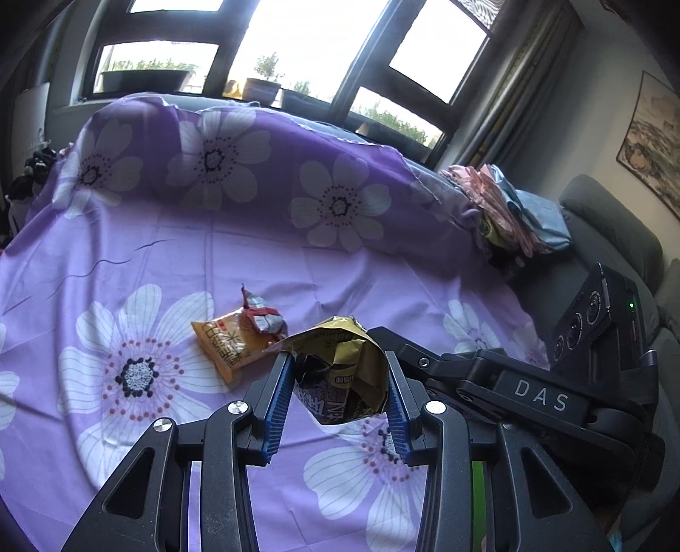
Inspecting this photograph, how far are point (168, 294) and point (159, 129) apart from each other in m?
0.350

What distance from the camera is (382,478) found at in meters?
0.223

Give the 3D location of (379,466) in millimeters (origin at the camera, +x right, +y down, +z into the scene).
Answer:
(45, 190, 234)

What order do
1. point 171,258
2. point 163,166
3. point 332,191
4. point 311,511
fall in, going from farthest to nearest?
point 332,191
point 163,166
point 171,258
point 311,511

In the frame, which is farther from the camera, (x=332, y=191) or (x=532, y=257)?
(x=532, y=257)

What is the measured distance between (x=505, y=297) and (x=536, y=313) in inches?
4.75

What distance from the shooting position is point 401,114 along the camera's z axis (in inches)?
44.24

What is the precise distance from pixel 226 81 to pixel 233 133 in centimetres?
68.9

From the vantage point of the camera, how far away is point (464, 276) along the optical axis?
67.4cm

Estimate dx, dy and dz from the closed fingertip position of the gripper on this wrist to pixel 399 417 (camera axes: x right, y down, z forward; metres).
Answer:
(0.020, 0.006, -0.054)

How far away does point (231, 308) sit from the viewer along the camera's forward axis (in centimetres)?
31.8

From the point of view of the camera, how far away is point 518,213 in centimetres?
65.7

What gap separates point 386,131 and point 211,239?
1.210 meters

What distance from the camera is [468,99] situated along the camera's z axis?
3.415 ft

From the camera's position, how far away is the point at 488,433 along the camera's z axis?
2.54 inches

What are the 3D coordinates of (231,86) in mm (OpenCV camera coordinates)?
(-469, -906, 832)

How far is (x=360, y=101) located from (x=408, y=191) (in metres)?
0.789

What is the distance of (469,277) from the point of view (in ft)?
2.249

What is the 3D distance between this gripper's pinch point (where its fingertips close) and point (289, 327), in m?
0.215

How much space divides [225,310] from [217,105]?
426 mm

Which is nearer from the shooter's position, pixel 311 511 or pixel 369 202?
pixel 311 511

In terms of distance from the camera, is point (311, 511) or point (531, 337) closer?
point (311, 511)

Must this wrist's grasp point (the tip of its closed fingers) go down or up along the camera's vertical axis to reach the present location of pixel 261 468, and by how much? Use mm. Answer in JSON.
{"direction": "down", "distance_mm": 132}

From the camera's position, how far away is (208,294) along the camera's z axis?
31.6cm

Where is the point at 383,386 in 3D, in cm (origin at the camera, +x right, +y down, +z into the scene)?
(2.1, 4.3, 11.0)

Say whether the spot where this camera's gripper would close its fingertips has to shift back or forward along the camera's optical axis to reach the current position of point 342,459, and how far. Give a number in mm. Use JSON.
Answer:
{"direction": "forward", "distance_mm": 100}

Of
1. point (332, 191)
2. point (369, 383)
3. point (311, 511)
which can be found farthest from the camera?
point (332, 191)
